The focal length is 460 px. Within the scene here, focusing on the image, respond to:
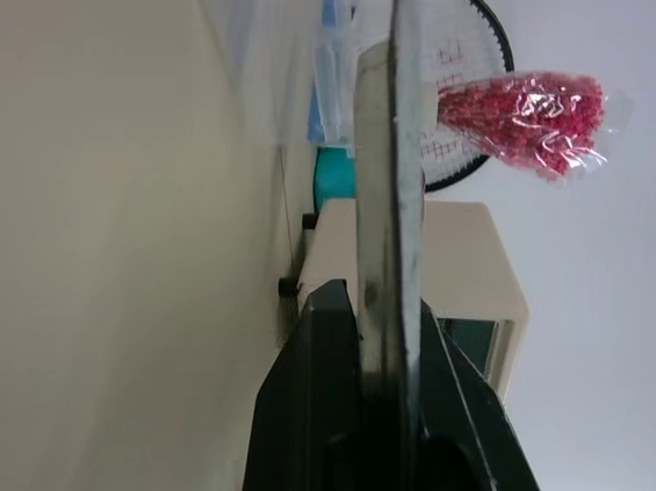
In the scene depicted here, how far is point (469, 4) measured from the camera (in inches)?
19.48

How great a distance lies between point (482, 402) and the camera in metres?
0.06

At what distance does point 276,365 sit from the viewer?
0.07 m

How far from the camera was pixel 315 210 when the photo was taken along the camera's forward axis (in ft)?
1.31

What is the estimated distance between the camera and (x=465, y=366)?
0.07 meters

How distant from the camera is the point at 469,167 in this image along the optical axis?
53.5 cm
